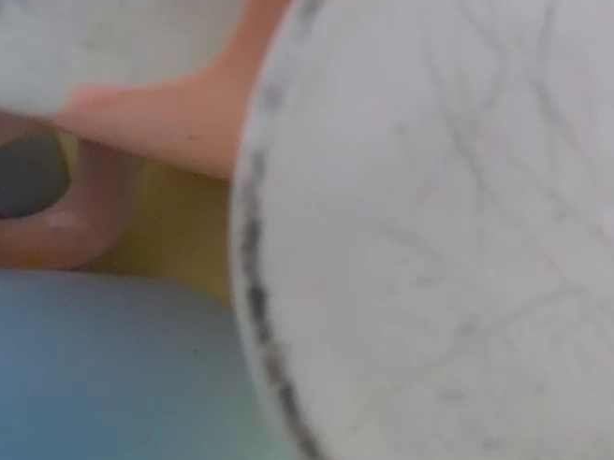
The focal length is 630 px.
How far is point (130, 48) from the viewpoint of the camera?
94 millimetres

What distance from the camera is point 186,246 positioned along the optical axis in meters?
0.175

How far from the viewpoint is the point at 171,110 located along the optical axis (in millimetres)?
108

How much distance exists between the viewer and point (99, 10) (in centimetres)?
8.9

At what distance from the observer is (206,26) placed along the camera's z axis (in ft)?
0.315

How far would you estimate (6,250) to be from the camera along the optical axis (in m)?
0.151

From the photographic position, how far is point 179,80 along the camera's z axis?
0.102 meters
